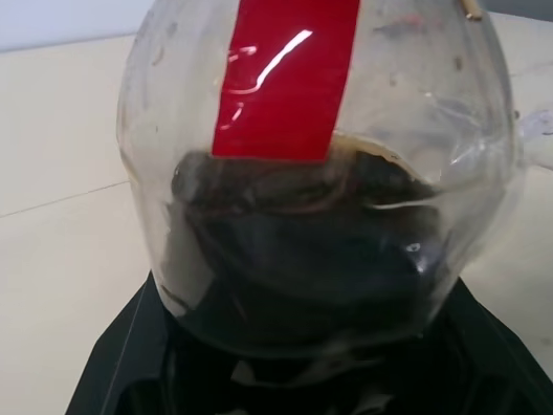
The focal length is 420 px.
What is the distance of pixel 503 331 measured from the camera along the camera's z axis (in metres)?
0.07

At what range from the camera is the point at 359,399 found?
0.07 meters

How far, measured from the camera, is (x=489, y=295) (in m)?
0.19

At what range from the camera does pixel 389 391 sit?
0.07 metres

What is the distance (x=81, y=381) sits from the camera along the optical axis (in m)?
0.06

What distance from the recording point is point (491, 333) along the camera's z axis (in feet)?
0.23

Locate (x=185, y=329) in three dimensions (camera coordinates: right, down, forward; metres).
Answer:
(-0.014, 0.019, 0.064)

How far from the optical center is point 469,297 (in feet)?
0.25

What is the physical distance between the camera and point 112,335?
0.07 m

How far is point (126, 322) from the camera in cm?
6.8
